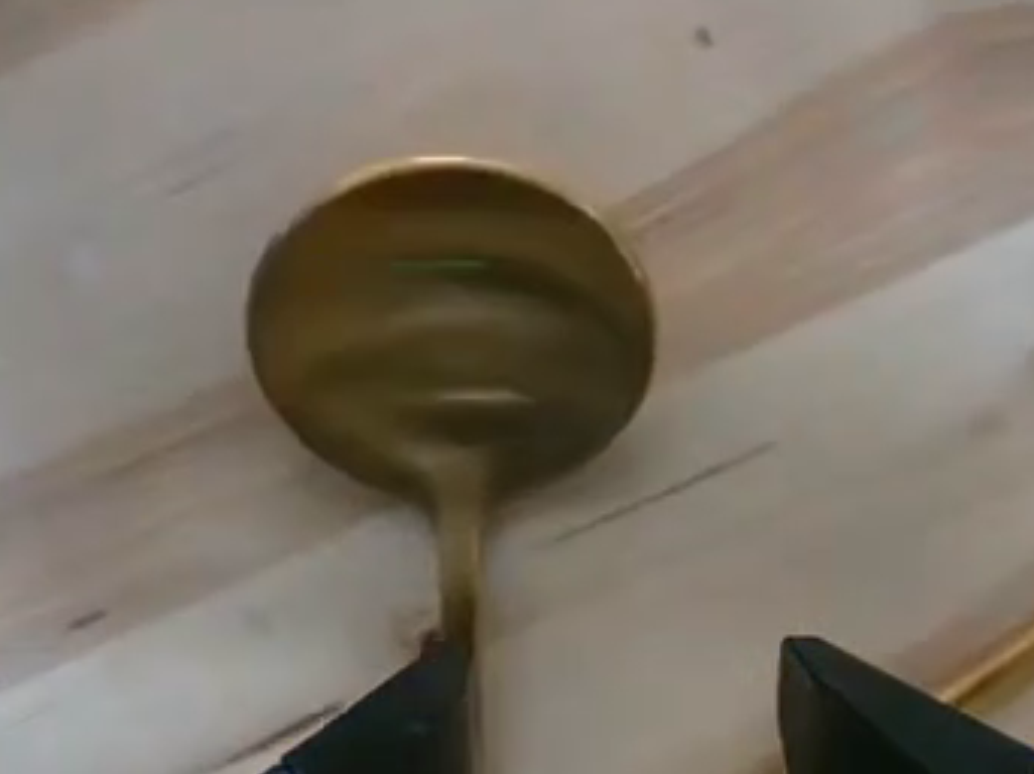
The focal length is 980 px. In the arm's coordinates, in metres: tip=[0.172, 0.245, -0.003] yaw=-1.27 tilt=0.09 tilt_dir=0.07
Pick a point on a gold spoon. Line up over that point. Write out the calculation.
Gold spoon: pixel (451, 325)
Going straight down, the gripper lands at: (632, 665)
Gap right in the picture ≈ -0.020 m
Gap up in the picture ≈ 0.041 m
Picture right, in the arm's axes = (cos(yaw), sin(yaw)) = (cos(-1.27), sin(-1.27)) = (0.296, -0.955)
Picture up, in the arm's axes = (-sin(yaw), cos(yaw)) = (0.955, 0.296)
Move = gap right × picture right + gap up × picture up = -0.020 × (0.296, -0.955) + 0.041 × (0.955, 0.296) = (0.033, 0.031) m
New position = tip + move = (0.172, 0.245) + (0.033, 0.031) = (0.205, 0.276) m
Length of the move = √(0.033² + 0.031²) = 0.045 m
Lined up to begin with (within 0.02 m)? 0.045 ≥ 0.02, so no
